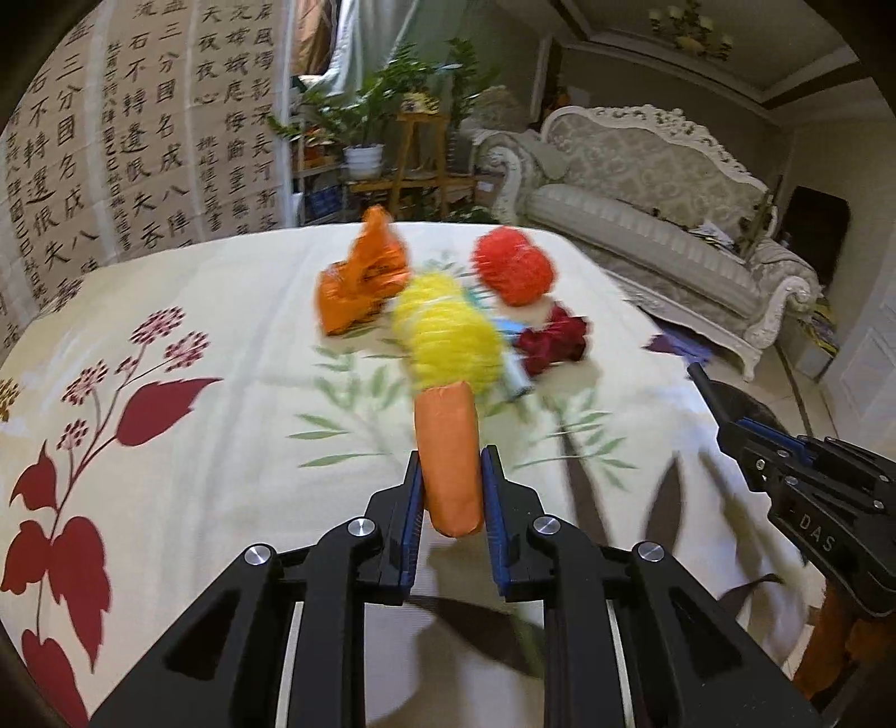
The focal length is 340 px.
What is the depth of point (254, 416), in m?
0.165
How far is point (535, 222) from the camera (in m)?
1.561
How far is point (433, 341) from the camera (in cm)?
16.6
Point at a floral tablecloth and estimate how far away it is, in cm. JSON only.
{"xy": [224, 404], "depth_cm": 16.7}
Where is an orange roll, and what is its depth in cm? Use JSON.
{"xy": [448, 448], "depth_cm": 10.7}
